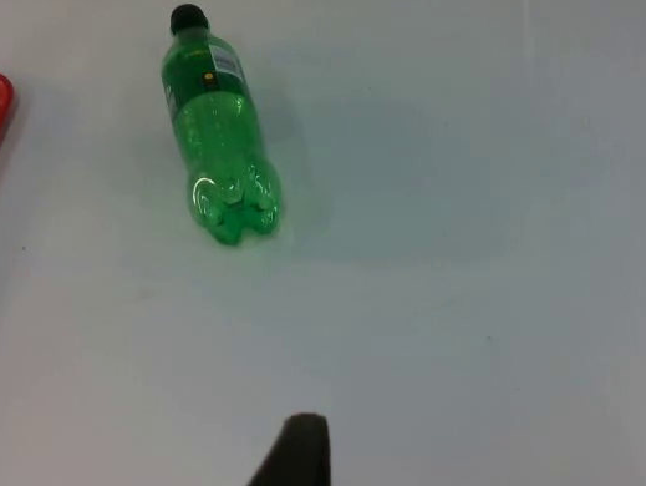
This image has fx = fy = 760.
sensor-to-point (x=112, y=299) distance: 49.6 cm.
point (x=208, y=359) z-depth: 46.1 cm.
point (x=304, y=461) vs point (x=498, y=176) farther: Point (x=498, y=176).
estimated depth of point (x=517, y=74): 62.1 cm.
